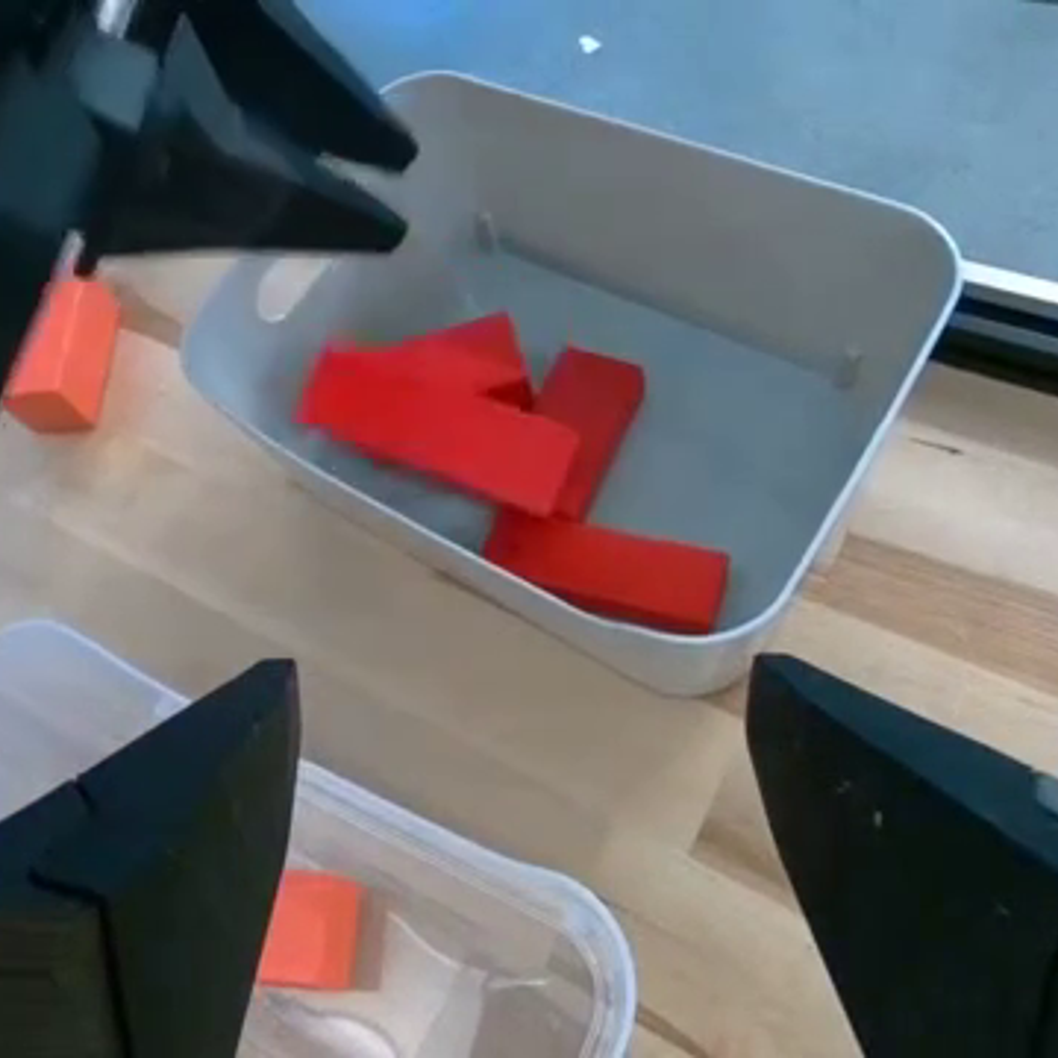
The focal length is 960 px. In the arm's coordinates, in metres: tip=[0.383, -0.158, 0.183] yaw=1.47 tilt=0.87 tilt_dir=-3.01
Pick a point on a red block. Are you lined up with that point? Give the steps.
Red block: at (639, 577)
Going straight down, the gripper lands at: (658, 893)
Gap right in the picture: about 0.005 m
Gap up in the picture: about 0.091 m
Picture right, in the arm's axes = (cos(yaw), sin(yaw)) = (cos(1.47), sin(1.47)) = (0.101, 0.995)
Picture up, in the arm's axes = (-sin(yaw), cos(yaw)) = (-0.995, 0.101)
Move = gap right * picture right + gap up * picture up = 0.005 * (0.101, 0.995) + 0.091 * (-0.995, 0.101) = (-0.090, 0.014) m
Target = tip + move = (0.383, -0.158) + (-0.090, 0.014) = (0.293, -0.144) m
Distance to move = sqrt((-0.090)^2 + 0.014^2) = 0.091 m
Lined up (within 0.02 m)? 0.091 >= 0.02, so no
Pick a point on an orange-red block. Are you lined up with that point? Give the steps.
Orange-red block: at (592, 383)
Going straight down, the gripper lands at: (658, 893)
Gap right in the picture: about -0.005 m
Gap up in the picture: about 0.167 m
Picture right, in the arm's axes = (cos(yaw), sin(yaw)) = (cos(1.47), sin(1.47)) = (0.101, 0.995)
Picture up, in the arm's axes = (-sin(yaw), cos(yaw)) = (-0.995, 0.101)
Move = gap right * picture right + gap up * picture up = -0.005 * (0.101, 0.995) + 0.167 * (-0.995, 0.101) = (-0.167, 0.012) m
Target = tip + move = (0.383, -0.158) + (-0.167, 0.012) = (0.216, -0.146) m
Distance to move = sqrt((-0.167)^2 + 0.012^2) = 0.167 m
Lined up (within 0.02 m)? 0.167 >= 0.02, so no
